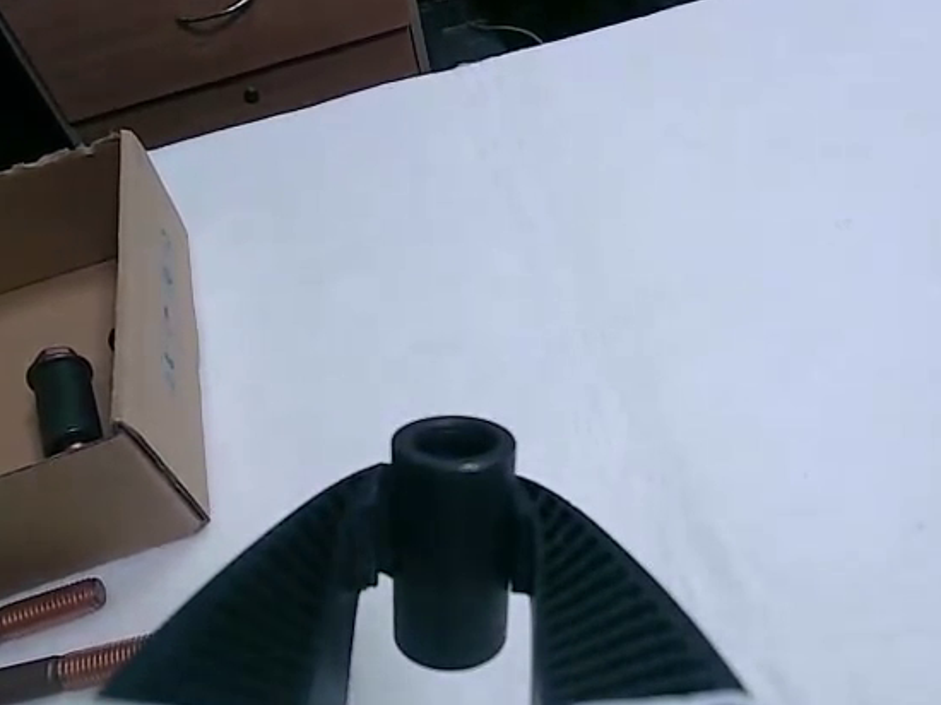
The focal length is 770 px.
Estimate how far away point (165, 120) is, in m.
0.91
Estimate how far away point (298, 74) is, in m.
0.90
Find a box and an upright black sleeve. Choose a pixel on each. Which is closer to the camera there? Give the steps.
Box: pixel (156, 365), depth ≈ 22.0 cm
Upright black sleeve: pixel (450, 553), depth ≈ 12.4 cm
Depths: 12.4 < 22.0
Closer to the camera: upright black sleeve
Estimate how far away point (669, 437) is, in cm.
21.6
